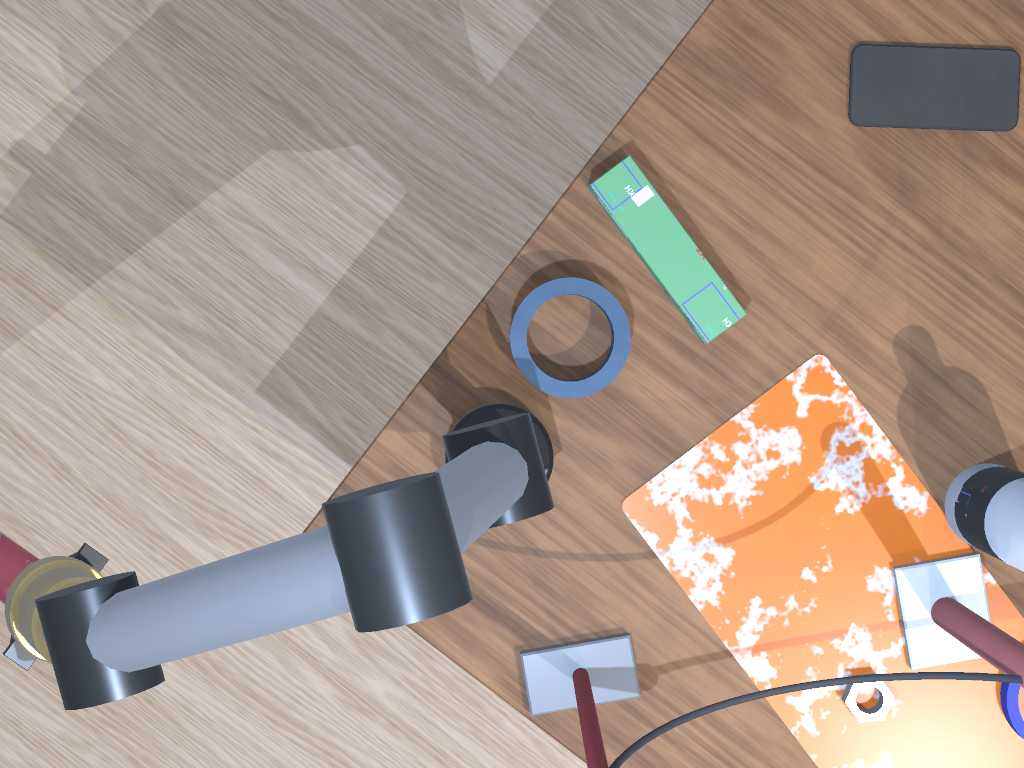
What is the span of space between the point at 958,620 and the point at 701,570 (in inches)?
9.26

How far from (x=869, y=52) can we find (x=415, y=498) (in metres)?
0.790

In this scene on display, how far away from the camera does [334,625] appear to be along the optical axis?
270.0cm

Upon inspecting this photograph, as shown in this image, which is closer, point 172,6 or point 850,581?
point 850,581

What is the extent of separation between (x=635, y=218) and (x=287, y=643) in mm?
1158

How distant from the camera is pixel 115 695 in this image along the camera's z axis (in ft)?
4.479

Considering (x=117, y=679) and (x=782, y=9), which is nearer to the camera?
(x=117, y=679)

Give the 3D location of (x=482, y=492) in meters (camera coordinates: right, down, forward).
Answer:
(-0.020, 0.074, 1.368)

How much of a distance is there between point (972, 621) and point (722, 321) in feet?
1.087

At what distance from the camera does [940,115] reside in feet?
5.792

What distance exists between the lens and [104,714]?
8.874ft

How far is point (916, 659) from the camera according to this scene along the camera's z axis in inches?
69.83

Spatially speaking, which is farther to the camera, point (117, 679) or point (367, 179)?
point (367, 179)

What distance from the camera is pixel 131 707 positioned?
270.4cm

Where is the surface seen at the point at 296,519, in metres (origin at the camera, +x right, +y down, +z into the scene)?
(-0.290, 0.183, 2.695)

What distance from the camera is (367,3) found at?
2671mm

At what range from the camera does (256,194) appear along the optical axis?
268.0 cm
